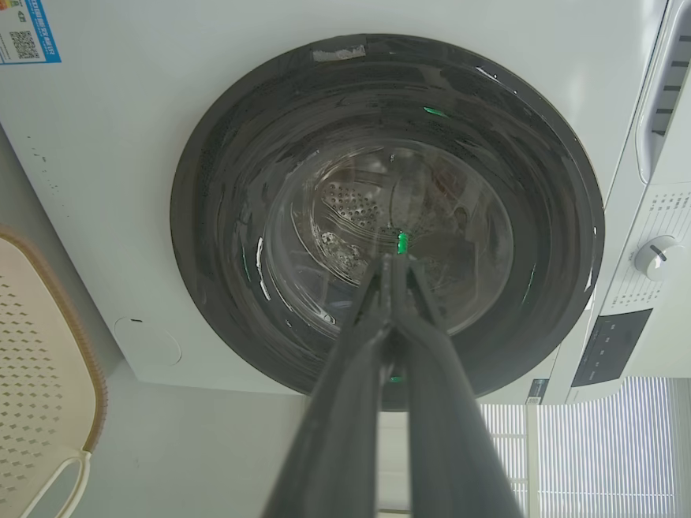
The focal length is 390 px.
### Range to the basket at [32, 373] in centimeters?
49 cm.

### Report the depth value at the spot at pixel [238, 362]. [centimeters]
68 cm.

### From the camera's point of view, which is nearer: the spot at pixel [169, 309] or the spot at pixel [231, 151]?
The spot at pixel [231, 151].

### Measure the straight-line distance from the spot at pixel [238, 362] to the basket at [32, 373]. [centimeters]
27 cm.

